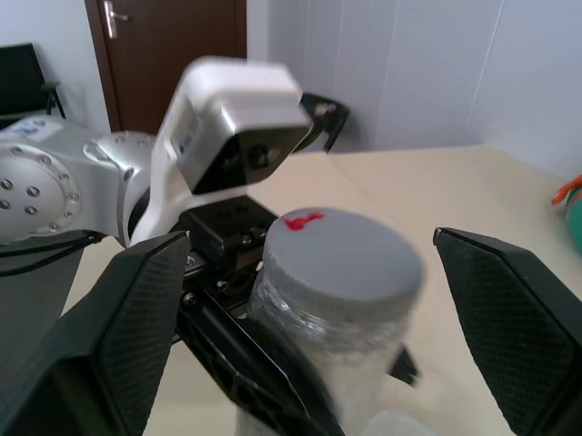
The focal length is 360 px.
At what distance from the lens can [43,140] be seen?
0.179m

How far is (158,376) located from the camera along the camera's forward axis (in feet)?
0.256

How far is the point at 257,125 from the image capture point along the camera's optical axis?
0.353 ft

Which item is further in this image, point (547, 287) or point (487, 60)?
point (487, 60)

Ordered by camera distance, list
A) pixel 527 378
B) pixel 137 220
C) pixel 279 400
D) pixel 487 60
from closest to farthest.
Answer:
pixel 527 378 → pixel 279 400 → pixel 137 220 → pixel 487 60

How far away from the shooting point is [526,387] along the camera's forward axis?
0.066 m

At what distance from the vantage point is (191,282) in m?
0.139

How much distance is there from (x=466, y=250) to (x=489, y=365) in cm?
2.6

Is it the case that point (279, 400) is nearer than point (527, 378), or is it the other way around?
point (527, 378)

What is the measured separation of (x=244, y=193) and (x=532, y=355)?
13.3 cm

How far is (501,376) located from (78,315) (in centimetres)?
8.1

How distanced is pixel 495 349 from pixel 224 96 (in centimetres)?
9.5

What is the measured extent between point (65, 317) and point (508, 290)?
0.083m

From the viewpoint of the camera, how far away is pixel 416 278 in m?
0.099

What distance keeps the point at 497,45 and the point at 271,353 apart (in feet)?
3.056

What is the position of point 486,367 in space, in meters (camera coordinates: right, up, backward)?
(0.044, -0.033, -0.078)

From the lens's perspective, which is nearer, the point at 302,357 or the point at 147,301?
the point at 147,301

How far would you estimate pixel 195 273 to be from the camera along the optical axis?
0.140 m

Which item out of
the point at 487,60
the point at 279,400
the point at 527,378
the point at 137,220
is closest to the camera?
the point at 527,378

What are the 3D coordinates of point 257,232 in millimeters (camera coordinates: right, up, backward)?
(-12, -7, -150)

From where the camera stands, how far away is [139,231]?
0.550ft

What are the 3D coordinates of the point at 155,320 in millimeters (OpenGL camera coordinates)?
(-27, -22, -74)

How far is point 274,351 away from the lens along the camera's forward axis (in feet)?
0.363
